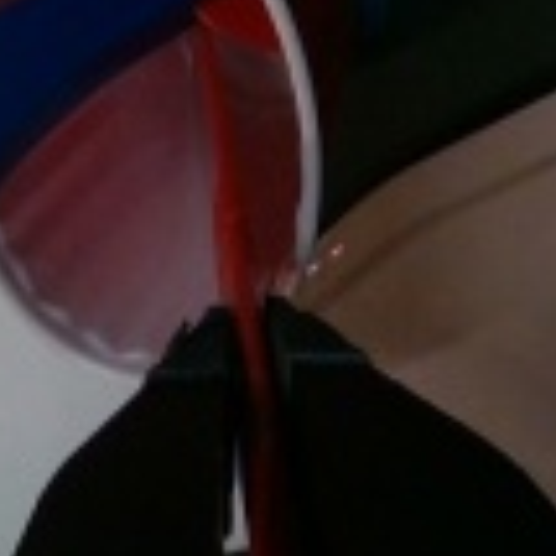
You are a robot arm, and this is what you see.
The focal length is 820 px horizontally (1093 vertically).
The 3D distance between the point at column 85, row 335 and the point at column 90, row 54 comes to 7.6 cm.
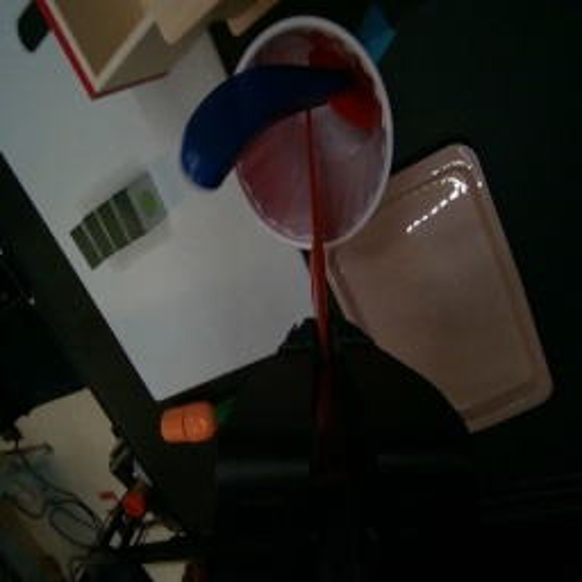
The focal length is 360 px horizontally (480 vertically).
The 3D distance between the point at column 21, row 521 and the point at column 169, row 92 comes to 326.3 cm.
